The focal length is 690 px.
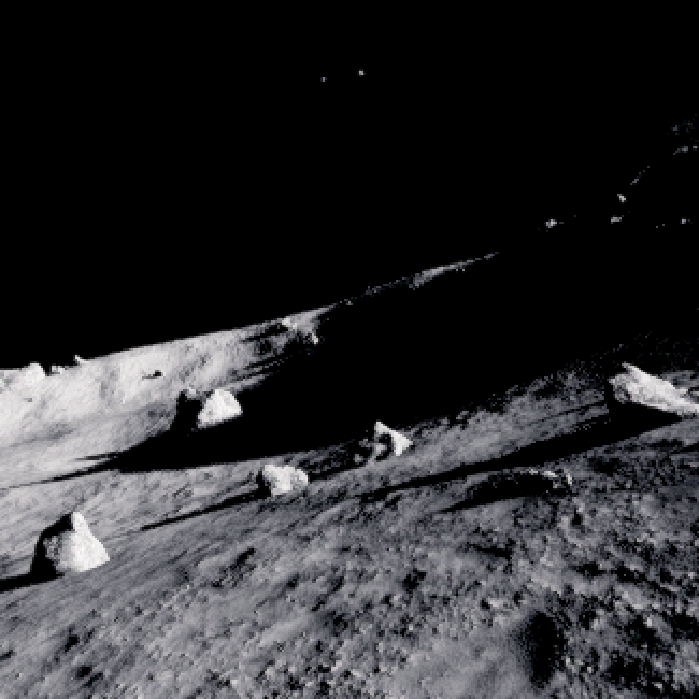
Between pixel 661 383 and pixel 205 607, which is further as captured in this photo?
pixel 661 383

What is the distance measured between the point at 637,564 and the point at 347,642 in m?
2.97

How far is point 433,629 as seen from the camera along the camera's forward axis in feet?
21.9

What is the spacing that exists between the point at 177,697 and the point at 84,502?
27774 mm

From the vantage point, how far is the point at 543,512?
30.7 feet

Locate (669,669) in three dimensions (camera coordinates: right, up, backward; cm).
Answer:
(229, -237, -515)

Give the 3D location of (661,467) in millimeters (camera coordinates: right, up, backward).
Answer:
(4176, -1703, -9844)

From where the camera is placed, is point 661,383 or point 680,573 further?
point 661,383

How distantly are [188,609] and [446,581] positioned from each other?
3683 mm

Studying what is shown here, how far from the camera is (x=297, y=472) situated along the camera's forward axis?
19.0m

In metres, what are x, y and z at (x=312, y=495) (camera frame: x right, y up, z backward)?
(-0.93, -3.57, -16.01)

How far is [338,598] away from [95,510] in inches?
962

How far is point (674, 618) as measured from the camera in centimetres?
585

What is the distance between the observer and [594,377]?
891 inches

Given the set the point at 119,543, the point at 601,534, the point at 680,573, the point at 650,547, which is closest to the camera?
the point at 680,573

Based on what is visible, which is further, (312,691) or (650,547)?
(650,547)

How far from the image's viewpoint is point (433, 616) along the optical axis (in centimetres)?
697

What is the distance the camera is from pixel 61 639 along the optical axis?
9.04 m

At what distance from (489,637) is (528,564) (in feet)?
5.24

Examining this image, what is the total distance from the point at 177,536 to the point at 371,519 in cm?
579

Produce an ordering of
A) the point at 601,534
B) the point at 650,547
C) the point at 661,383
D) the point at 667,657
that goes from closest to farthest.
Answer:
the point at 667,657, the point at 650,547, the point at 601,534, the point at 661,383

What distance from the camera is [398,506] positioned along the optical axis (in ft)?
39.6

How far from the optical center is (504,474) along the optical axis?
12341mm
